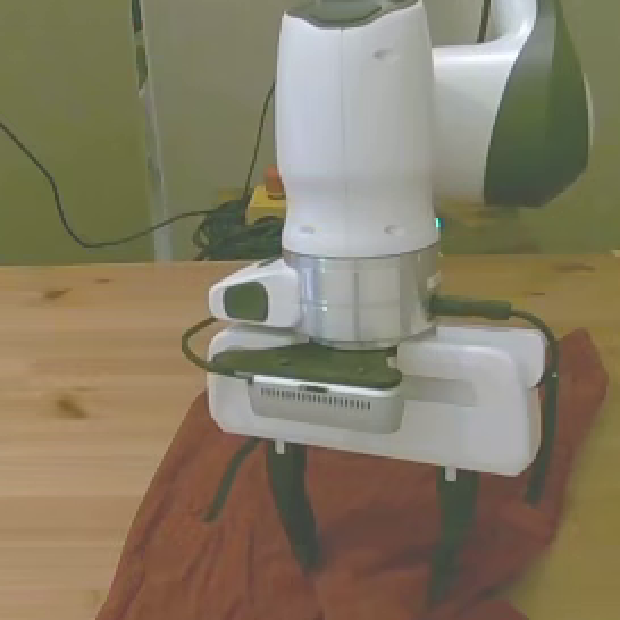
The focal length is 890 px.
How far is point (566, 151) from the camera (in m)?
0.51
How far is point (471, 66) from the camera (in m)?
0.51
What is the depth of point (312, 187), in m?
0.46
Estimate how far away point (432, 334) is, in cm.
48.4
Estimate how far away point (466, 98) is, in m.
0.51
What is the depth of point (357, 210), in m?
0.46
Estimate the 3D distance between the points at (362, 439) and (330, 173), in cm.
16.1
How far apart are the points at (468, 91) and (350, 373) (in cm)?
17.4
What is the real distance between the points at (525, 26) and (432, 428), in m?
0.25
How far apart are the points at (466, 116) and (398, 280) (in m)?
0.11
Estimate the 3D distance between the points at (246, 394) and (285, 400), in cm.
2.6
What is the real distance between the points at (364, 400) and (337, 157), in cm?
14.4
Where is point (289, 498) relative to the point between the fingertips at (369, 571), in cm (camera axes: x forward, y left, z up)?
-0.2, 5.1, 4.7
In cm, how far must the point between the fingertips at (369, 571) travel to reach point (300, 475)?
7.7
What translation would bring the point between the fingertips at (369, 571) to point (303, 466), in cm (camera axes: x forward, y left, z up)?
-0.7, 4.2, 6.8
